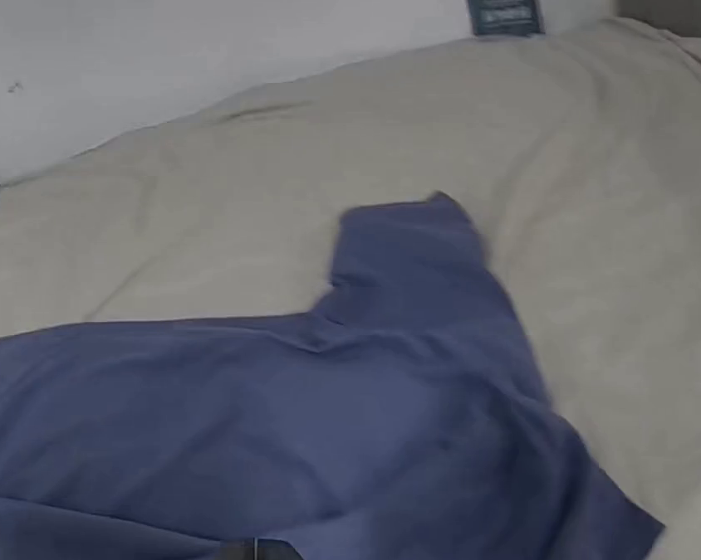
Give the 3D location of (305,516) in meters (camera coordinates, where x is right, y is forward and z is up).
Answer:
(-0.024, 0.265, -0.145)

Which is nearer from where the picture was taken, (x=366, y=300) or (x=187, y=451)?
(x=187, y=451)

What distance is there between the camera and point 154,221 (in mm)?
612

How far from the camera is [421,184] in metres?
0.520

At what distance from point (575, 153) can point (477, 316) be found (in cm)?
28.0

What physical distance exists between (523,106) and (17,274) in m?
0.799

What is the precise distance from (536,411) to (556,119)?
0.441 meters

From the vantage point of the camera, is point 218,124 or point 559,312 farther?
point 218,124

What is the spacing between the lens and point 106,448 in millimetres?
331

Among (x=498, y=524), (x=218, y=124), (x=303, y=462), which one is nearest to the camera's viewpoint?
(x=498, y=524)

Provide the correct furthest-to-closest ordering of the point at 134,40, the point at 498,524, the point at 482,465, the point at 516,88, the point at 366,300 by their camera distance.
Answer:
the point at 134,40 → the point at 516,88 → the point at 366,300 → the point at 482,465 → the point at 498,524

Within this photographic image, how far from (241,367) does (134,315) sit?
0.163 m

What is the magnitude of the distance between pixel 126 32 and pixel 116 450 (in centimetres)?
108.6

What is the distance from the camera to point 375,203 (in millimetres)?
511

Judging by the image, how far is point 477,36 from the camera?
3.409ft

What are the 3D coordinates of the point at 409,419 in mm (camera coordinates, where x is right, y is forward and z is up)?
(40, 298, -89)

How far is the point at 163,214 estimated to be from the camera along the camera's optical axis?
62.0cm

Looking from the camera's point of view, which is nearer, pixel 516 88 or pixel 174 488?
pixel 174 488

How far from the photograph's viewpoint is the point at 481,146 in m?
0.555

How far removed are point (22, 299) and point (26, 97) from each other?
886 millimetres

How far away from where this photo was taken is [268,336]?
1.281 ft

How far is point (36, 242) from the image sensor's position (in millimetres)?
684

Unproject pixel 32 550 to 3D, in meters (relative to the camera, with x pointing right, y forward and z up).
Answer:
(-0.235, 0.260, -0.205)
